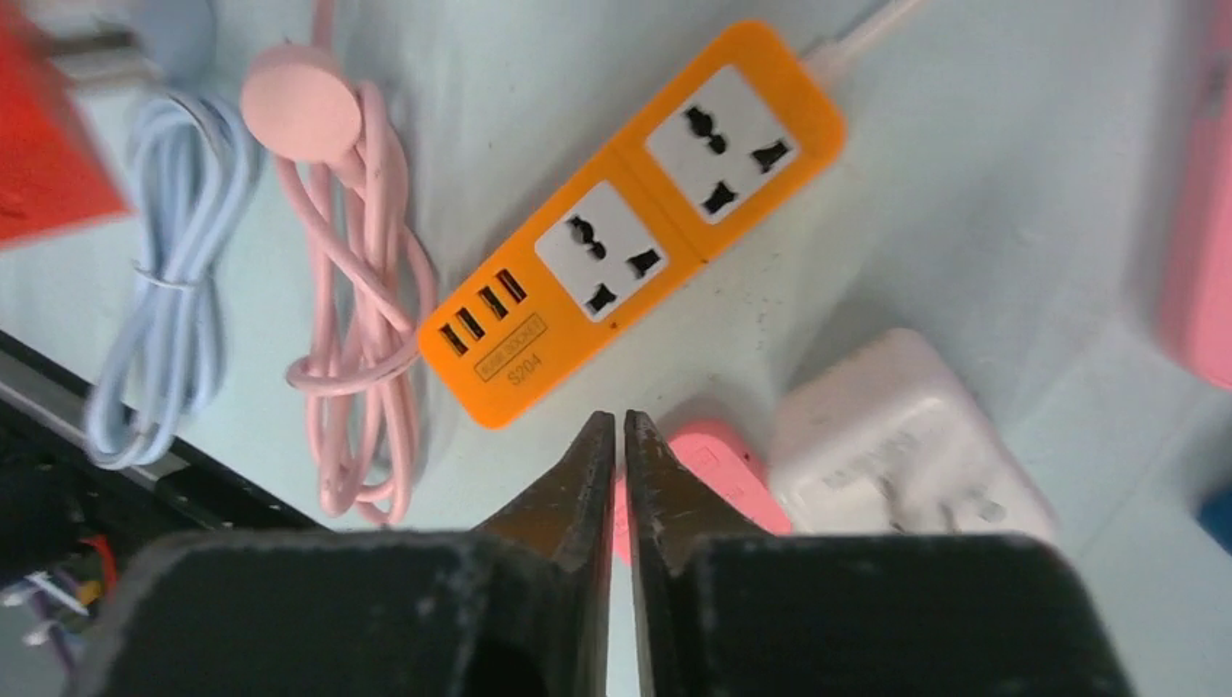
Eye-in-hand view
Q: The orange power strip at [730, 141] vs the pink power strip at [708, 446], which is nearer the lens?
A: The orange power strip
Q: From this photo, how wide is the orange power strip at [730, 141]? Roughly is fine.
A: 2in
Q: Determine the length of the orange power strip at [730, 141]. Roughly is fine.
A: 6in
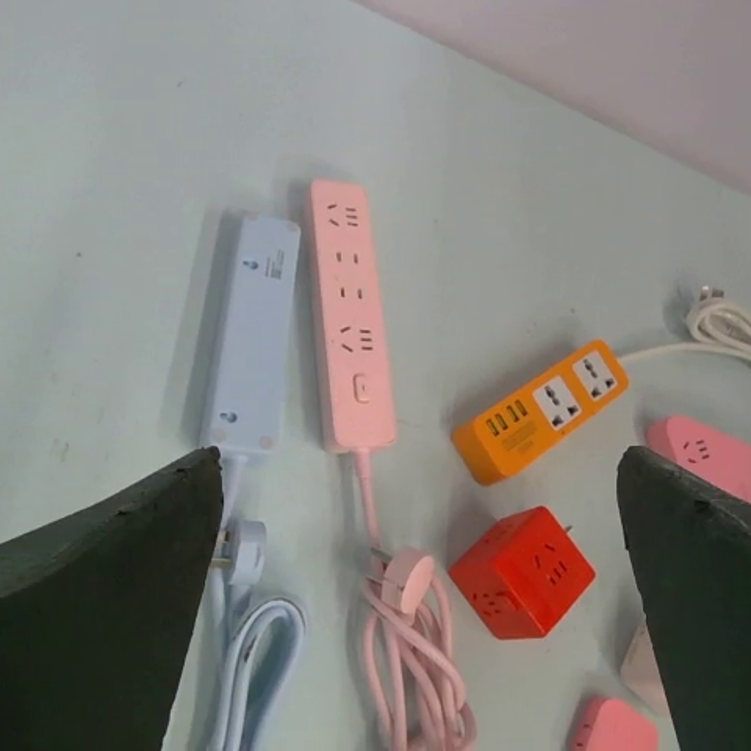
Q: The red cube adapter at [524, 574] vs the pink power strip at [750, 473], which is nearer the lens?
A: The red cube adapter
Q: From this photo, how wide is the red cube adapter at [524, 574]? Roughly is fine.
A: 3in
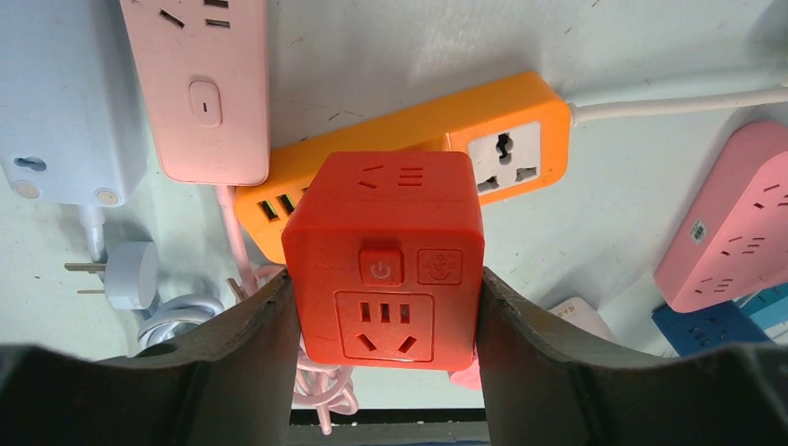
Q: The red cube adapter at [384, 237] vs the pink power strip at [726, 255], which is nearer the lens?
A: The red cube adapter
